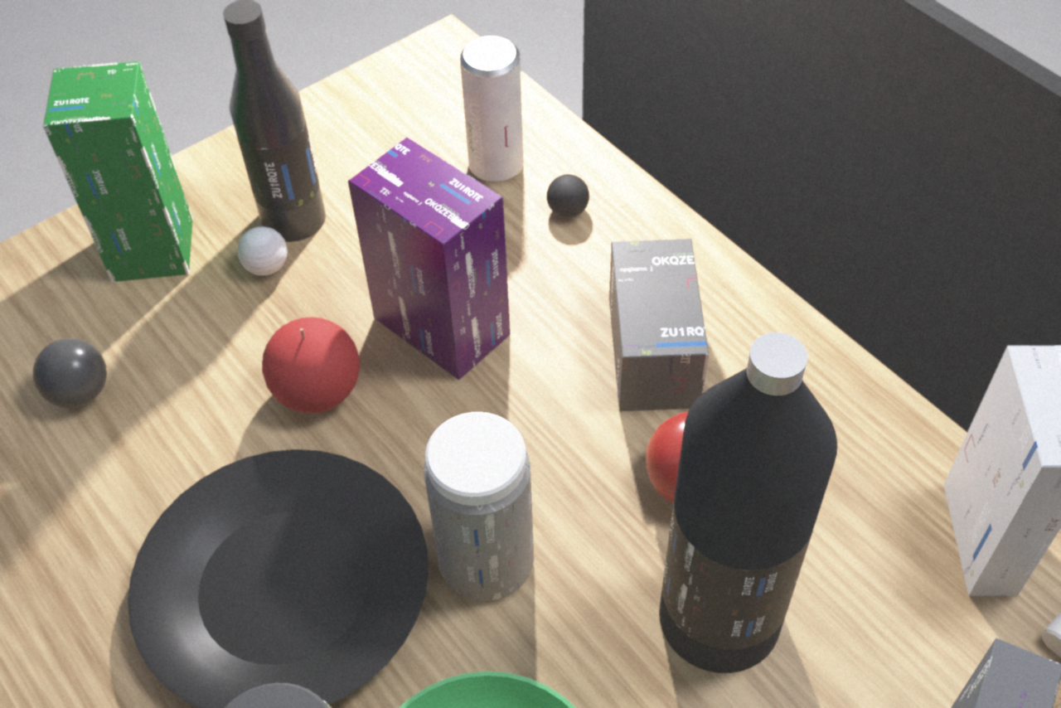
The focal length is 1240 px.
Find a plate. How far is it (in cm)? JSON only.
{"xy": [278, 579], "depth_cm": 92.2}
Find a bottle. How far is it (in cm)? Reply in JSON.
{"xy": [272, 130], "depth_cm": 102.7}
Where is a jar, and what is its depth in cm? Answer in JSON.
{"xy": [481, 505], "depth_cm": 80.3}
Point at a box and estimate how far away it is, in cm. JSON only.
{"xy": [120, 169], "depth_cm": 100.4}
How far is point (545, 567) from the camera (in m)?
0.927
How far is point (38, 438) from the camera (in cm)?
100.8
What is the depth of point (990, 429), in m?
0.858
